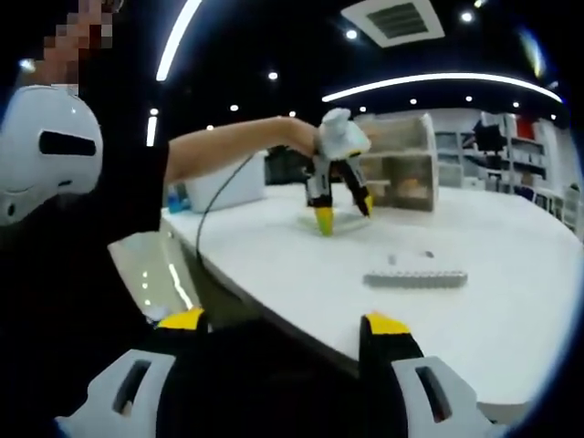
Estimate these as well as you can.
1. how about point <338, 198>, is it farther than 100 centimetres from the camera
(yes/no)
no
2. how about point <269, 94>, is it farther than 900 centimetres from the camera
(yes/no)
no
3. how about point <279, 72>, is it farther than 100 centimetres from the camera
(yes/no)
yes
4. how about point <174, 350>, is it farther than 3 centimetres from the camera
(yes/no)
yes
5. how about point <269, 303>, is it farther than 40 centimetres from the camera
(yes/no)
no
6. how about point <357, 244>, is it farther than 67 centimetres from the camera
(yes/no)
no
